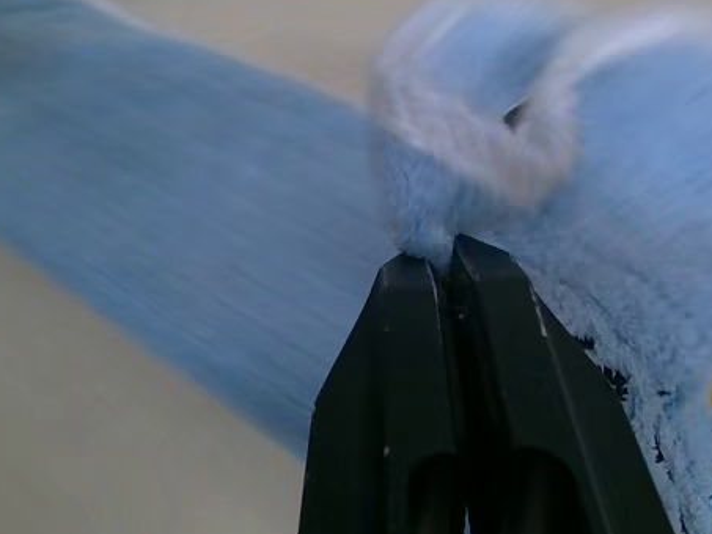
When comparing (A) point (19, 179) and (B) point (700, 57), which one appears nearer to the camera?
(B) point (700, 57)

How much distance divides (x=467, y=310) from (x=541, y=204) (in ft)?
0.103

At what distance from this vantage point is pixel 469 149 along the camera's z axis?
0.300 feet

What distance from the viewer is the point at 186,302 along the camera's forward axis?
0.602ft

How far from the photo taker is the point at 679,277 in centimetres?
10.2

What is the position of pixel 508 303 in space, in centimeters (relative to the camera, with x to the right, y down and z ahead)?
(1.8, 0.4, 7.2)

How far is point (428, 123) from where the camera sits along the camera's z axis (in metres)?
0.092

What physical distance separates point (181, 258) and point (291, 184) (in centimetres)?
4.3

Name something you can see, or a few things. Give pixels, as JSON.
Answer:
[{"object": "strip", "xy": [543, 121]}]

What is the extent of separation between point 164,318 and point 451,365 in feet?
0.421

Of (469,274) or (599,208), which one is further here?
(599,208)

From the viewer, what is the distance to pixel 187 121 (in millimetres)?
231

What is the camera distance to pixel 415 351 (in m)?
0.068

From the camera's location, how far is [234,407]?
168mm

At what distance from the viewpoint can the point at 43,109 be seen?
242 mm

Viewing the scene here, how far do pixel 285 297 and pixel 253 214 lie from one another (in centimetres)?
3.4

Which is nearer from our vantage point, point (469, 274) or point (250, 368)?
point (469, 274)

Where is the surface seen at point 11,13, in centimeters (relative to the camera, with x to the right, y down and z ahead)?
(-16.1, -11.9, 28.7)
